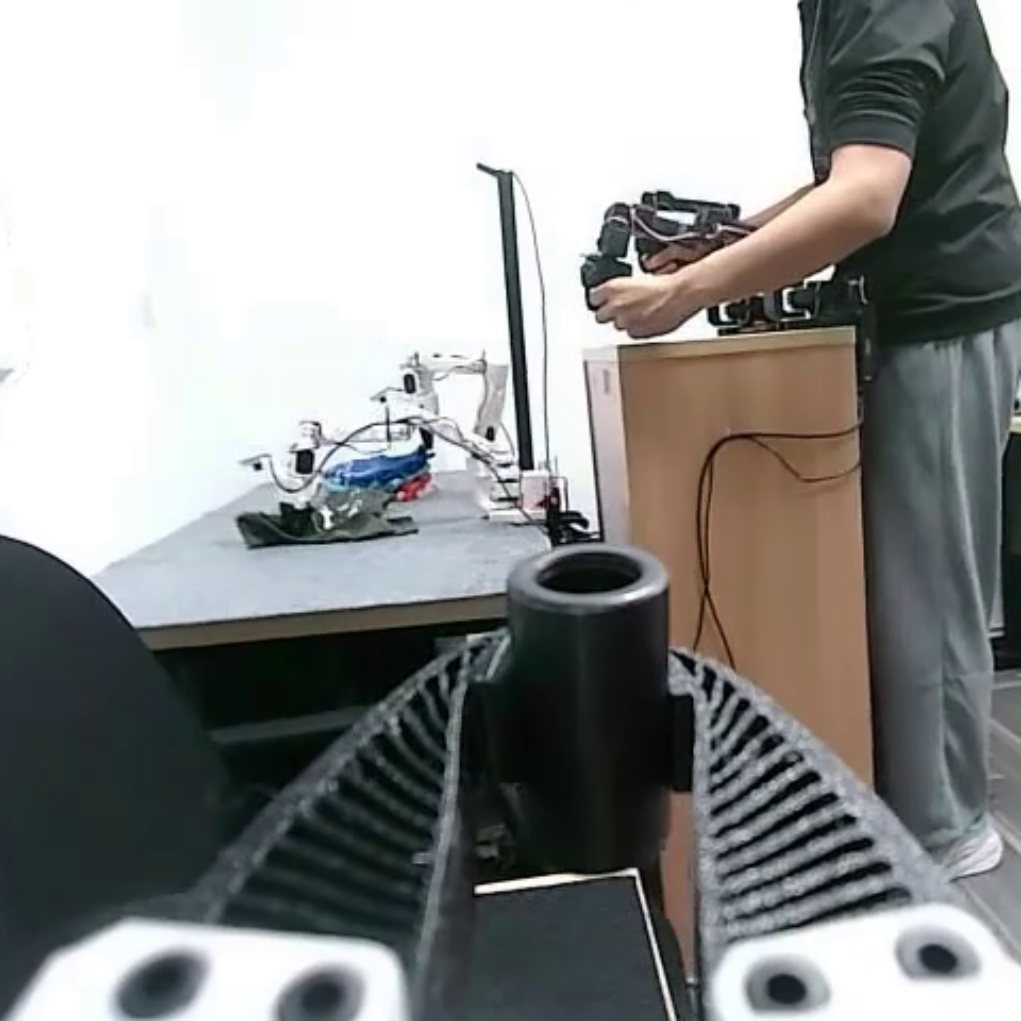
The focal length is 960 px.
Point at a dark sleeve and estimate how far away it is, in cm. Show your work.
Pixel: (888, 43)
Edge pixels: (826, 78), (943, 78)
Size in the image = 943 − 826 = 117 px
True size ≈ 11.9 cm
Distance = focal length × true size / size in the image = 960 × 11.9 / 117 = 97.6 cm
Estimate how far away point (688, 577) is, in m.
1.16
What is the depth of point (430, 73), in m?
1.96
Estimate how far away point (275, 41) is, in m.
1.89
